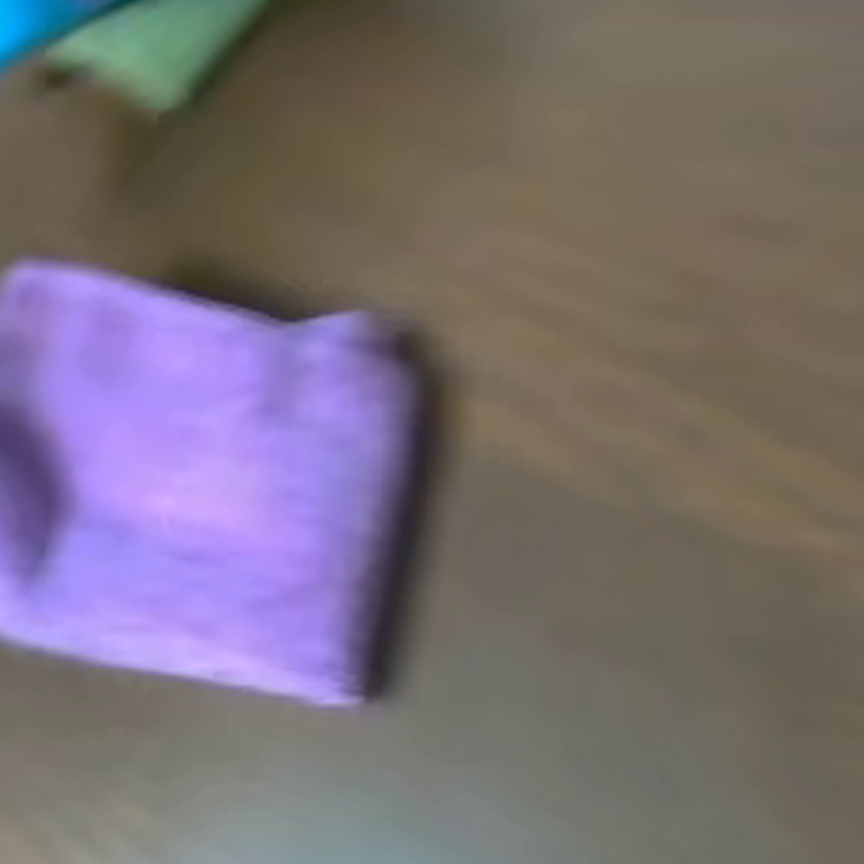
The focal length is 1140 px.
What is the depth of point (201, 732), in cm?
34.3
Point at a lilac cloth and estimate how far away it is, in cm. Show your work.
Position in the image: (138, 477)
Endpoints: (102, 659), (168, 290)
Apparent span = √((168 − 102)² + (659 − 290)²) = 375 px
True span ≈ 11.2 cm
Depth = focal length × true span / apparent span = 1140 × 11.2 / 375 = 34.0 cm
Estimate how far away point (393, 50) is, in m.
0.43
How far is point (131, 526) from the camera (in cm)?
33.1
